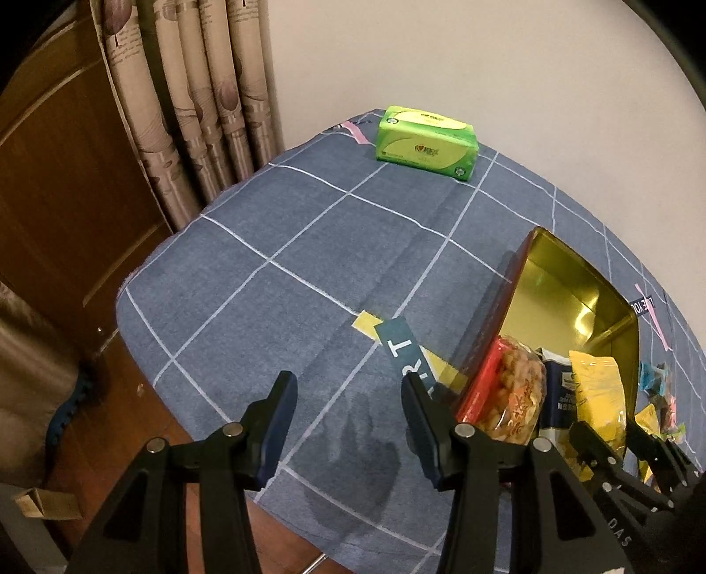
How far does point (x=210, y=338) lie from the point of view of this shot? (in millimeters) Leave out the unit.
202

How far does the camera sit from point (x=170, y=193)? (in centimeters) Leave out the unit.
53.8

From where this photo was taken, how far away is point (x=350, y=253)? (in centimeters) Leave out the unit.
24.9

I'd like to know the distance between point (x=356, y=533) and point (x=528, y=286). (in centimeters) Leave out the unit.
27.1

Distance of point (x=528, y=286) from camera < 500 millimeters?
Yes

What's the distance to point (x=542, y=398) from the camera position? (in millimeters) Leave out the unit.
153

